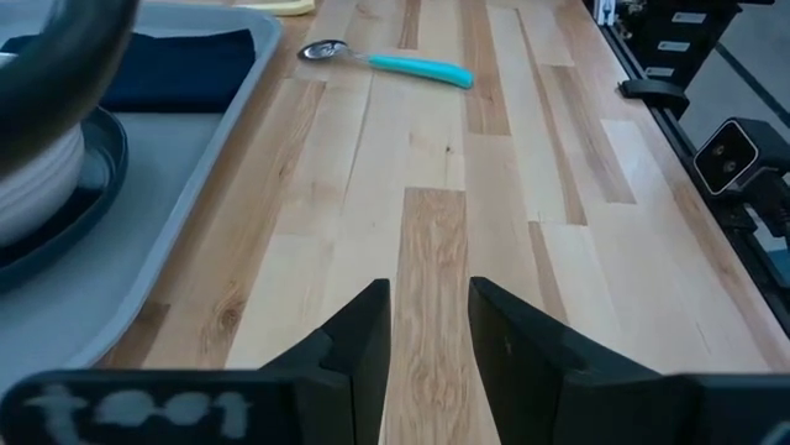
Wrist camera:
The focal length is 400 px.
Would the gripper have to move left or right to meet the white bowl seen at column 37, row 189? left
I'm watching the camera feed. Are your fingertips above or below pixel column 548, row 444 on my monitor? above
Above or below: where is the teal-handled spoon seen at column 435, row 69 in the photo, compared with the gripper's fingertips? above
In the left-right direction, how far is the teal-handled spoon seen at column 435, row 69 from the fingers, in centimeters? right 2.6 cm
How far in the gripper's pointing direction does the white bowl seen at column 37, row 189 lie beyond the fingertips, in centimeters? 11.3 cm
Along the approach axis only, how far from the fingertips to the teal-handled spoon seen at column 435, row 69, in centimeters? 33.5 cm
